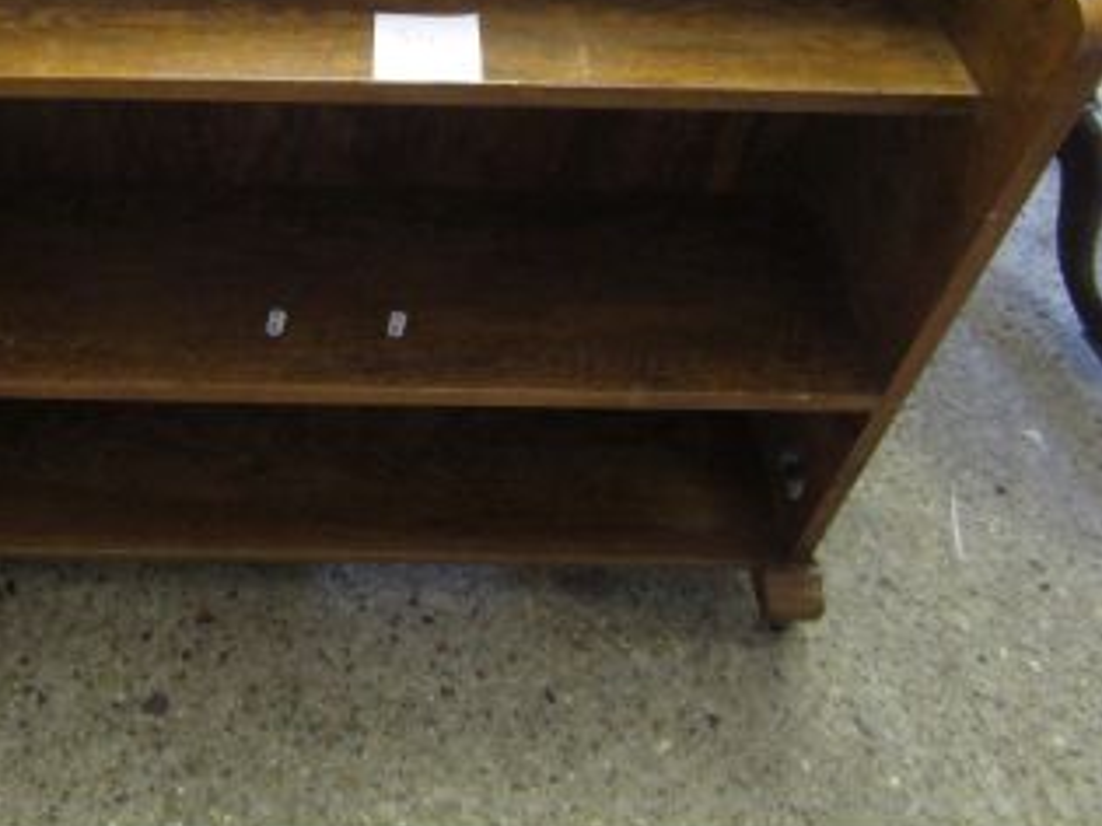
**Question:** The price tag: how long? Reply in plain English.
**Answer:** The physical length of the price tag comes to roughly 7.1 cm.

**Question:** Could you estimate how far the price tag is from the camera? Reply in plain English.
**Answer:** The camera is separated from the price tag by 96.2 cm.

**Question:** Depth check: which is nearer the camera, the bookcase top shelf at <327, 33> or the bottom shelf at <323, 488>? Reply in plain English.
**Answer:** Between the bookcase top shelf at <327, 33> and the bottom shelf at <323, 488>, the one more in the foreground is the bookcase top shelf.

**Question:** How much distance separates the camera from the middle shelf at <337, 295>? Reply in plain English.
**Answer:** The depth of the middle shelf at <337, 295> is 117.6 cm.

